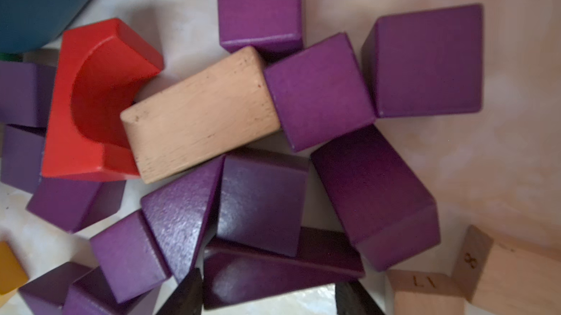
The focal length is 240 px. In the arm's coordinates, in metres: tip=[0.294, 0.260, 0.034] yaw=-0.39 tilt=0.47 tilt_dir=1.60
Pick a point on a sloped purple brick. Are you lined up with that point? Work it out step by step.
Sloped purple brick: pixel (278, 271)
Going straight down, the gripper lands at: (267, 282)
Gap right in the picture ≈ 0.005 m
Gap up in the picture ≈ 0.009 m
Picture right, in the arm's axes = (cos(yaw), sin(yaw)) = (cos(-0.39), sin(-0.39)) = (0.925, -0.380)
Picture up, in the arm's axes = (-sin(yaw), cos(yaw)) = (0.380, 0.925)
Move = gap right × picture right + gap up × picture up = 0.005 × (0.925, -0.380) + 0.009 × (0.380, 0.925) = (0.008, 0.006) m
New position = tip + move = (0.294, 0.260) + (0.008, 0.006) = (0.302, 0.266) m
Length of the move = √(0.008² + 0.006²) = 0.010 m
Lined up (within 0.02 m)? 0.010 < 0.02, so yes
